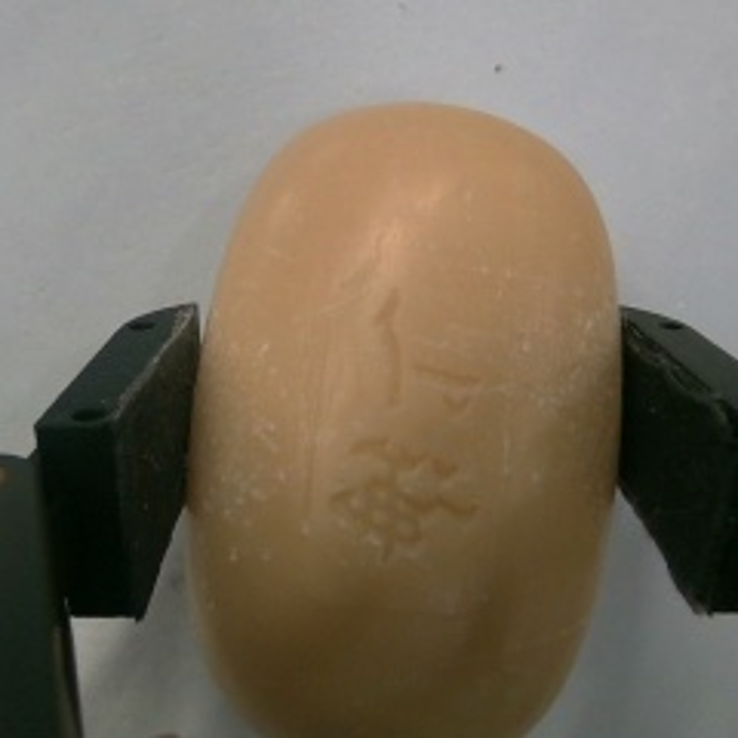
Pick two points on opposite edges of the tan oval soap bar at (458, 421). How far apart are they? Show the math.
Actual size: about 5.5 cm
Edge pixels: (195, 421), (616, 421)
Size in the image = 616 - 195 = 421 px
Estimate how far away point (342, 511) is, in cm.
7.5
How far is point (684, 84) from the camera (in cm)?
12.0
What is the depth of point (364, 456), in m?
0.075
